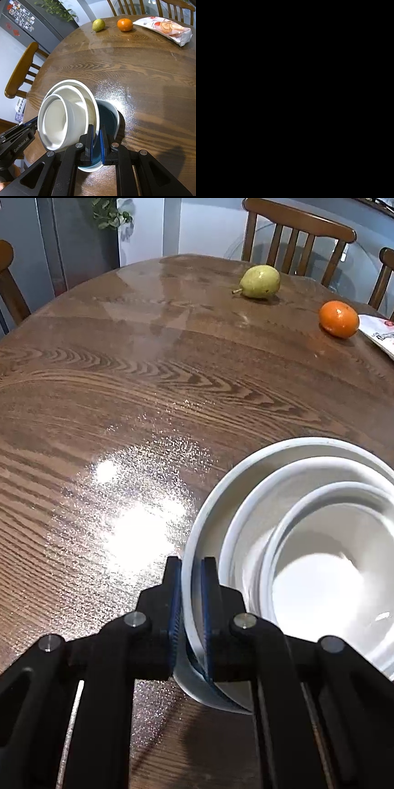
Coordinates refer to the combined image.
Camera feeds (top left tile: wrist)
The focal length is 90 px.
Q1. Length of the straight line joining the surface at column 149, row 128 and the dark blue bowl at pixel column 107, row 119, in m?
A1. 0.083 m

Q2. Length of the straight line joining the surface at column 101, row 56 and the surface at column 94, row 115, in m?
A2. 0.209 m

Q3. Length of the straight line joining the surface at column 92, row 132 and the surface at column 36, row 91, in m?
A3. 0.389 m

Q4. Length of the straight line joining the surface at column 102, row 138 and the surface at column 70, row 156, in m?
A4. 0.039 m

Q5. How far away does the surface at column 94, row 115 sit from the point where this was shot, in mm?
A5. 123 mm

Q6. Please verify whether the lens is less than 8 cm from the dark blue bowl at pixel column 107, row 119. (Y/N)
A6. N

